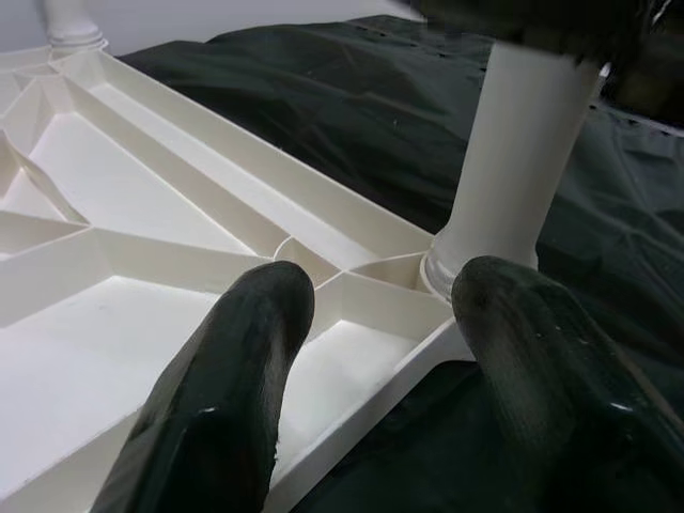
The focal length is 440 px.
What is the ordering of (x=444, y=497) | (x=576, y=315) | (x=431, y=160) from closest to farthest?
(x=576, y=315), (x=444, y=497), (x=431, y=160)

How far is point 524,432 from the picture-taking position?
6.9 cm

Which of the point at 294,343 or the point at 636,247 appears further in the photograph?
the point at 636,247

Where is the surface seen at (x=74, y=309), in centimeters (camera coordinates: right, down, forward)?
(-12.3, 2.4, 19.5)

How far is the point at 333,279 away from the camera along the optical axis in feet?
0.618

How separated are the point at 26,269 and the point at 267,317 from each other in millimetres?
165

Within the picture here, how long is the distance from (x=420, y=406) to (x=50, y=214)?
0.224 metres

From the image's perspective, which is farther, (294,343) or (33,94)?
(33,94)

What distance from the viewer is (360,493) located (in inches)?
6.00

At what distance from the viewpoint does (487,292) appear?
85 mm

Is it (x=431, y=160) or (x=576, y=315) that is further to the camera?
(x=431, y=160)

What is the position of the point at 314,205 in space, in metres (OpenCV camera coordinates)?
(-0.020, -0.030, 0.263)

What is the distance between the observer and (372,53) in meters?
0.549

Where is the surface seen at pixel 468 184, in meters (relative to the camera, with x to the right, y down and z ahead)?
(0.046, -0.027, 0.164)

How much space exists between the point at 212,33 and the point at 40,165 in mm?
335

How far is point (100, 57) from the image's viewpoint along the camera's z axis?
1.226 feet

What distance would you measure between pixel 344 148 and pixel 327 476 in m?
0.253

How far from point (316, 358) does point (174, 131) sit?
0.763 ft

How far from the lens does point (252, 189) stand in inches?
10.99

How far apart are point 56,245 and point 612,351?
0.208 m

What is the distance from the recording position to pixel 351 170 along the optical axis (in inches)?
12.60

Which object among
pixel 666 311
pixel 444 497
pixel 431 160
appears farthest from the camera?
pixel 431 160

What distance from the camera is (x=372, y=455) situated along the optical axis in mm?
163
